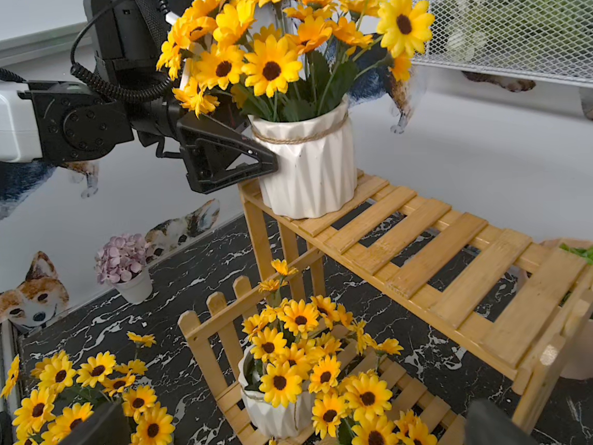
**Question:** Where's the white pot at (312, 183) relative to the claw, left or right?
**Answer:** right

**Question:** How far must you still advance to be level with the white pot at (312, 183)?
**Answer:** 8.2 in

